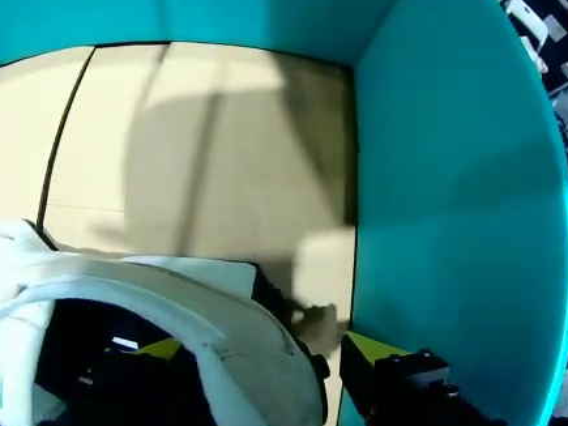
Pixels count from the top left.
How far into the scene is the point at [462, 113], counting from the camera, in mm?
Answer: 87
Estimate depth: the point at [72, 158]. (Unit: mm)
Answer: 143
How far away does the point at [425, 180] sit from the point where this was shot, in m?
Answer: 0.111
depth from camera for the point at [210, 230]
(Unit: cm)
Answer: 15.5
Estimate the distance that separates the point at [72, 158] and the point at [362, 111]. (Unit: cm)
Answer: 20.0
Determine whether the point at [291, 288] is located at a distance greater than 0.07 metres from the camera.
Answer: yes
